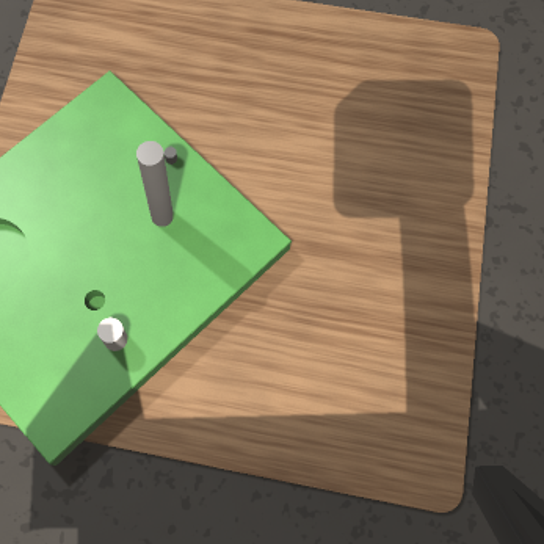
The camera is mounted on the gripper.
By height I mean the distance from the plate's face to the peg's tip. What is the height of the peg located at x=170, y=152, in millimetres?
7

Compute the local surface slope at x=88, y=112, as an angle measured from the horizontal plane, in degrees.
0

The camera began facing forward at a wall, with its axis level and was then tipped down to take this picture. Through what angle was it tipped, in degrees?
71

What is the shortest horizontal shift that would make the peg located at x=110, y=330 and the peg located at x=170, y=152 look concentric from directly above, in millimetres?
99

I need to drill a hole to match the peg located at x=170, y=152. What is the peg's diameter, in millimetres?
6

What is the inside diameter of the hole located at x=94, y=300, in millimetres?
10

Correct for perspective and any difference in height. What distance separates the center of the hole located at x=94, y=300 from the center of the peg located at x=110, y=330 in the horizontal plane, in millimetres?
22

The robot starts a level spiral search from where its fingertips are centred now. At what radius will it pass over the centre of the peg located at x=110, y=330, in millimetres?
84

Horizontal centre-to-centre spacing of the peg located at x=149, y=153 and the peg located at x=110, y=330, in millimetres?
67

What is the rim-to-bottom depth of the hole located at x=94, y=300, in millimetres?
10

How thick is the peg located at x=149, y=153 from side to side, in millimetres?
11

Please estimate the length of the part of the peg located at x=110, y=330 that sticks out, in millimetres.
18

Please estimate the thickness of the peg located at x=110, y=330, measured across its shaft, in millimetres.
12

